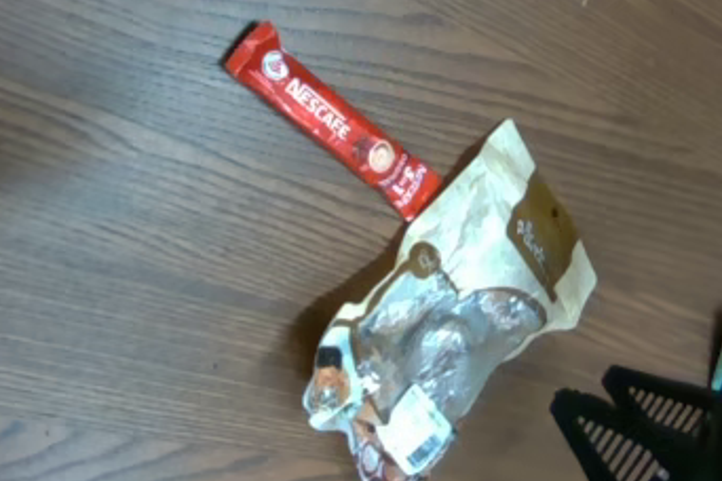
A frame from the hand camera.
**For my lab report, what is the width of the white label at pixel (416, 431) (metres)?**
0.040 m.

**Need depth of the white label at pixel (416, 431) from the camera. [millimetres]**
420 mm.

